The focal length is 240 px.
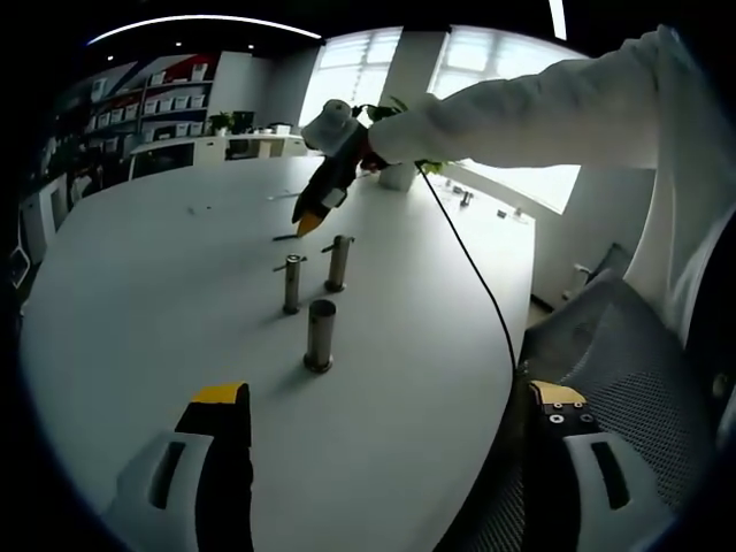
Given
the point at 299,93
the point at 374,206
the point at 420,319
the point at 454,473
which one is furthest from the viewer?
the point at 299,93

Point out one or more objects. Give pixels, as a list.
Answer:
- black cable (467, 254)

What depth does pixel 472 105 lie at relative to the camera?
0.681 feet

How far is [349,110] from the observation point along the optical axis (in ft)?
0.82

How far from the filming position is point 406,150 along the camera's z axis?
27.9 cm

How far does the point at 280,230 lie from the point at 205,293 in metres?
0.19

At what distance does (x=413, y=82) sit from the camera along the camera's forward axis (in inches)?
84.54

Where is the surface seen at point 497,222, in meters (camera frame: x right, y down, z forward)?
(0.482, -0.247, 0.931)

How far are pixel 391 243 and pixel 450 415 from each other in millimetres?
326

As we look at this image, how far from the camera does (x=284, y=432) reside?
14.0 centimetres

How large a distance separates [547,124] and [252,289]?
15.11 inches

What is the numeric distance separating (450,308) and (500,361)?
3.96 inches

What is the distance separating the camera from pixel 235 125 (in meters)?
2.54

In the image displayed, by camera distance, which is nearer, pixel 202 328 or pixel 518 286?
pixel 202 328

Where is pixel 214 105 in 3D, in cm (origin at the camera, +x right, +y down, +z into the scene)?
(-343.7, -357.8, 305.8)

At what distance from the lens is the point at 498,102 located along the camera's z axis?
7.56 inches

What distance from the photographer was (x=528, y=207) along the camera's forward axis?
2005 millimetres

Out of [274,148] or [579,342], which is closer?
[579,342]
